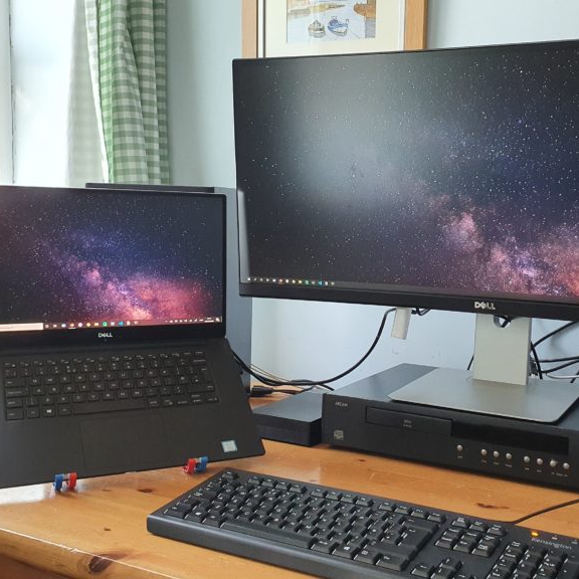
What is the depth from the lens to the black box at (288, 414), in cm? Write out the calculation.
Edges: (253, 413), (322, 413)
Real size parallel to the image plane ≈ 9.8 cm
Size in the image = 322 - 253 = 69 px
Focal length ≈ 760 px
Depth = focal length · real size / size in the image = 760 · 9.8 / 69 = 107.9 cm
